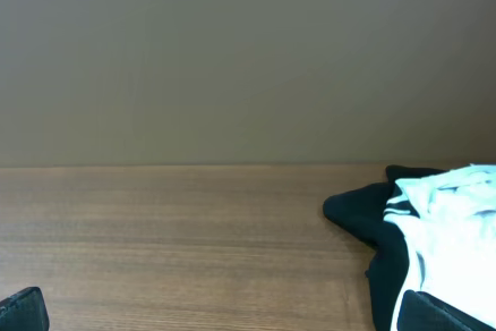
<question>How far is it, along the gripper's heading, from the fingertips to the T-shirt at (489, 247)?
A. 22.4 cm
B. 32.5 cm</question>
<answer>A.</answer>
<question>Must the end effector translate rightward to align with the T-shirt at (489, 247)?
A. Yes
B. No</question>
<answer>A.</answer>
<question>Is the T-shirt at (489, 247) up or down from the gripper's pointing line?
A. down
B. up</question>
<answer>A.</answer>
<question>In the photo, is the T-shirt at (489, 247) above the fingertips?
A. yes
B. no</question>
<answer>A.</answer>
